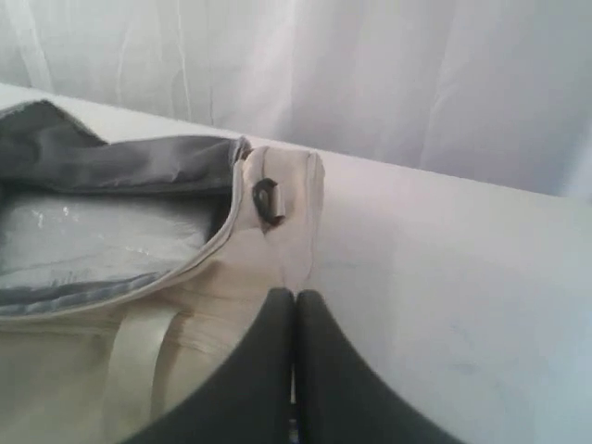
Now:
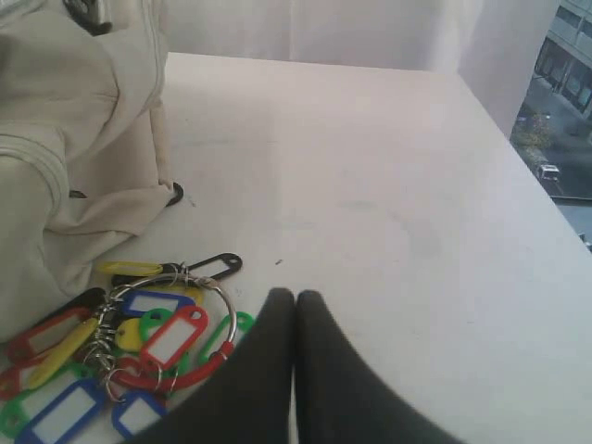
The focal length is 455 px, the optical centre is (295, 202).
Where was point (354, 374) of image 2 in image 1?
on the gripper
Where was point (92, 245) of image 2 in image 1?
hidden
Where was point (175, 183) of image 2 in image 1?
hidden
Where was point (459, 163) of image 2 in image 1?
[582, 332]
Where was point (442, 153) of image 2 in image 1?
[566, 315]
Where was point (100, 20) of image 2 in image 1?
[276, 214]
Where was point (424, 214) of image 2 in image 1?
[536, 393]
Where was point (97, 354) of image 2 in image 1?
out of view
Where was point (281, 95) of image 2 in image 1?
[410, 213]
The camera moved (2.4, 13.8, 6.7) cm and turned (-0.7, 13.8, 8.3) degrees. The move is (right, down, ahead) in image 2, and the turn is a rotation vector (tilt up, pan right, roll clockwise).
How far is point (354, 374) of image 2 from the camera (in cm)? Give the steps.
Match in image 1: it moves with the camera, so can't triangulate
Estimated depth ≈ 7.9 cm
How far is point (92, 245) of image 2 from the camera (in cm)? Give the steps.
Match in image 1: hidden, so can't triangulate
Estimated depth ≈ 33.6 cm
